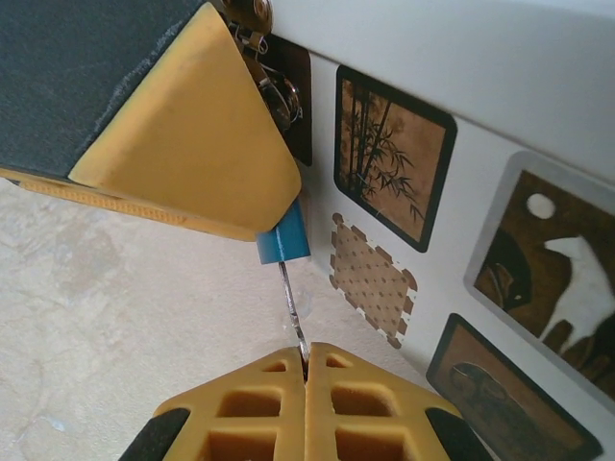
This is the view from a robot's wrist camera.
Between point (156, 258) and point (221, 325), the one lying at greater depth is point (156, 258).
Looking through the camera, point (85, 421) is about 7.0 inches away.
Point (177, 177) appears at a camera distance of 2.5 inches.
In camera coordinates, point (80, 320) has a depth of 8.4 inches.
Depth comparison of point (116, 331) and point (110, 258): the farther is point (110, 258).
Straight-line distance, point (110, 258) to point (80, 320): 1.6 inches.
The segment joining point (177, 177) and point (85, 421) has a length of 6.8 inches.
